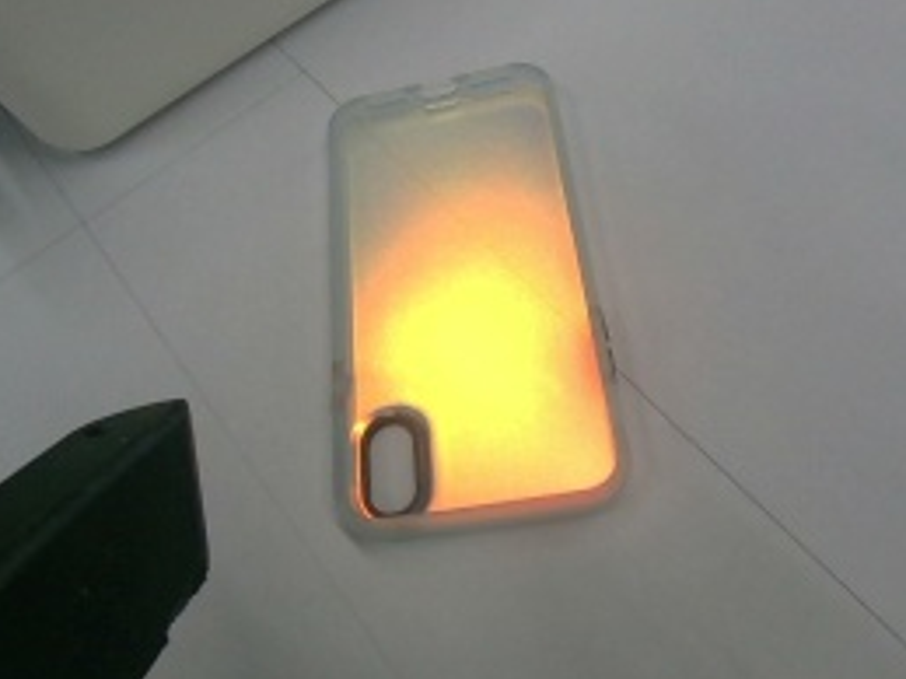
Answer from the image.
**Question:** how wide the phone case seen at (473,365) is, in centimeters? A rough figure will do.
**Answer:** About 7 centimeters

